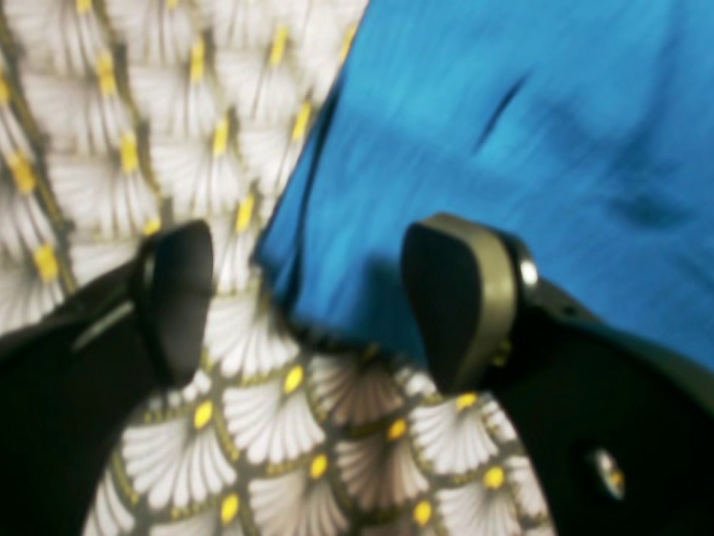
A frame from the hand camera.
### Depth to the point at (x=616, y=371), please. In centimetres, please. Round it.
Estimated at 7 cm.

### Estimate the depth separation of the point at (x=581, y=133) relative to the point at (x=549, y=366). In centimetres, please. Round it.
11 cm, approximately.

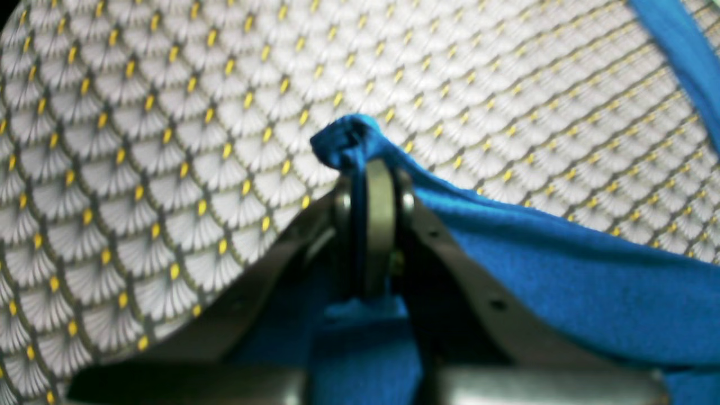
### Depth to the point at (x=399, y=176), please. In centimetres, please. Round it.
Estimated at 11 cm.

